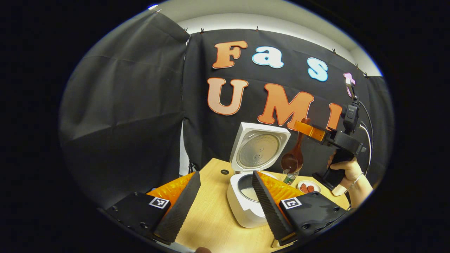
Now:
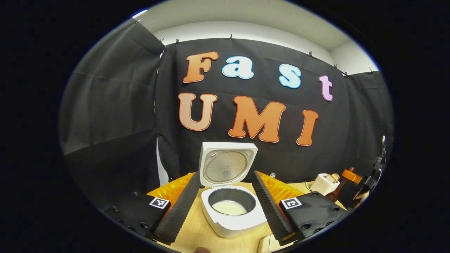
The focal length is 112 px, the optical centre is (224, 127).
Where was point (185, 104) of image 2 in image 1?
[214, 88]
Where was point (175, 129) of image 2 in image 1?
[202, 113]
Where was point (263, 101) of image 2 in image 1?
[292, 90]
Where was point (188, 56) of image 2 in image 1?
[217, 43]
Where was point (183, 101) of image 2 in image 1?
[212, 86]
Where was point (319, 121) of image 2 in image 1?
[343, 115]
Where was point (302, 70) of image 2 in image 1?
[328, 65]
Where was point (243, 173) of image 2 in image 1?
[272, 159]
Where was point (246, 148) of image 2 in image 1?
[281, 131]
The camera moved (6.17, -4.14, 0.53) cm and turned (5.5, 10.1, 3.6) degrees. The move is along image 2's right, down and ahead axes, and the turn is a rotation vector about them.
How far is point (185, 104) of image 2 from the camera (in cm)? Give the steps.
Match in image 1: (214, 88)
Lens distortion: too large to triangulate
Depth ≈ 76.7 cm
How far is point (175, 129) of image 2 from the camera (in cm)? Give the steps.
Match in image 1: (202, 113)
Lens distortion: small
Corrected for the turn = (202, 113) rotated by (-5.5, -10.1, -3.6) degrees = (180, 126)
Disparity in x = 180 − 175 = 5 px, too small to triangulate
Depth ≈ 84.6 cm
